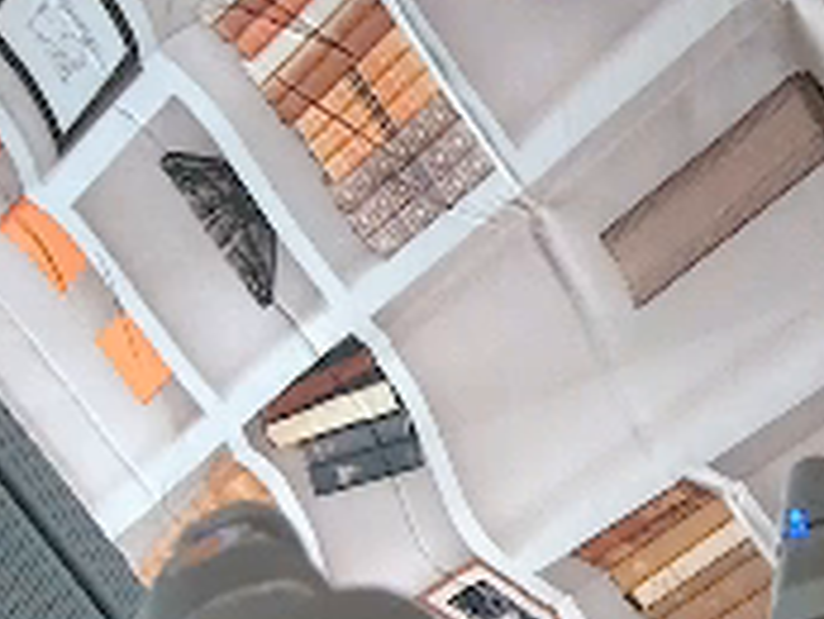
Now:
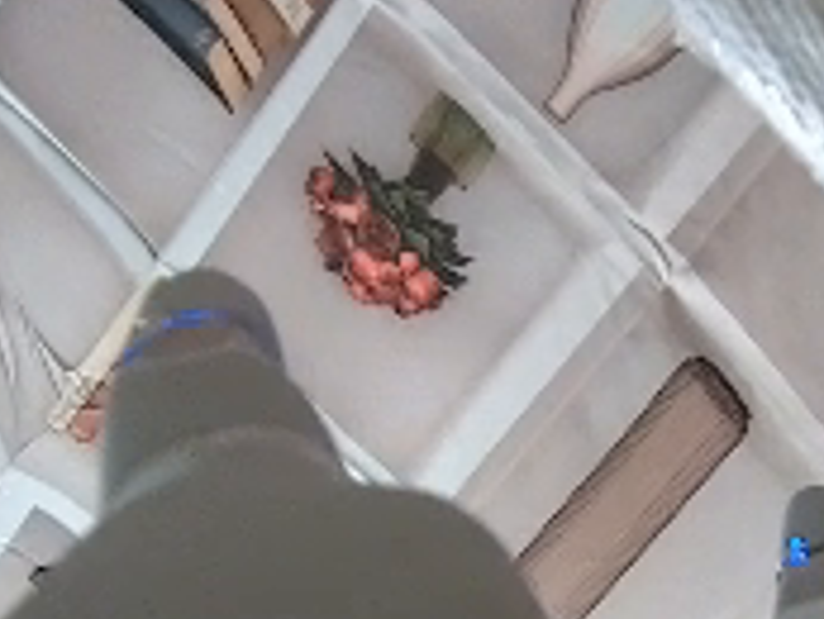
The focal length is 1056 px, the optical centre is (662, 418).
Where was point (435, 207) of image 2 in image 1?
out of view
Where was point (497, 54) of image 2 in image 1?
out of view
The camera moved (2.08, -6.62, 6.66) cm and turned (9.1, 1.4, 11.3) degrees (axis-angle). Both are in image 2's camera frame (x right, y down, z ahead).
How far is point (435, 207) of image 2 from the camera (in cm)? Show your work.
In image 1: out of view, so can't triangulate
Estimated depth ≈ 57.3 cm
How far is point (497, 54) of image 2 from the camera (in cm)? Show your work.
In image 1: out of view, so can't triangulate
Estimated depth ≈ 54.9 cm
